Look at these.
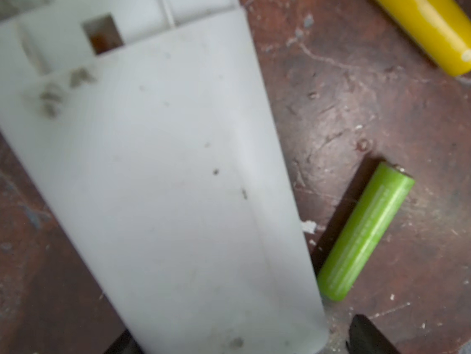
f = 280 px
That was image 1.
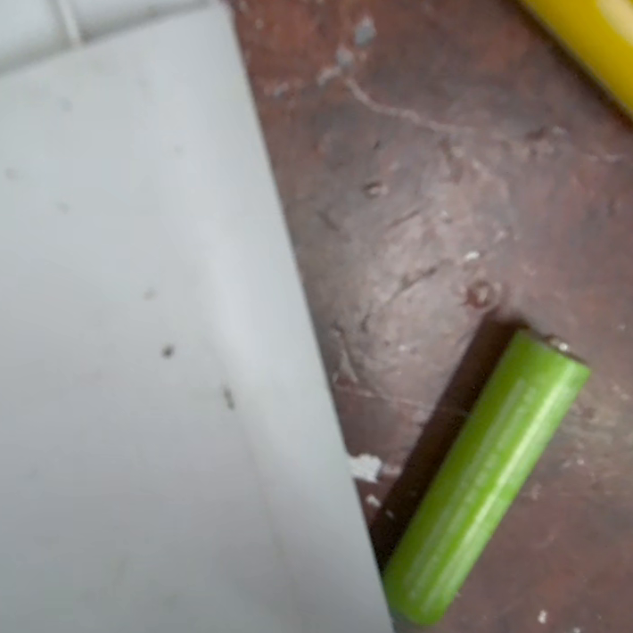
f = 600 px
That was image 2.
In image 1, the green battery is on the right.
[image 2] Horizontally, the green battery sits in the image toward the right.
